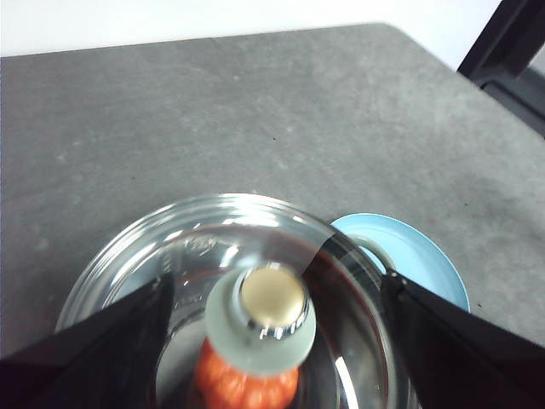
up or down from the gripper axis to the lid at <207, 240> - down
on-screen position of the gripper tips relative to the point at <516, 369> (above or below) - above
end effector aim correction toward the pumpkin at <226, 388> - 3.7 centimetres left and 14.5 centimetres down
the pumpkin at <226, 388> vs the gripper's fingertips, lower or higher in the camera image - lower
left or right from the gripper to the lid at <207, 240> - left
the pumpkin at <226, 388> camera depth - 27.4 centimetres
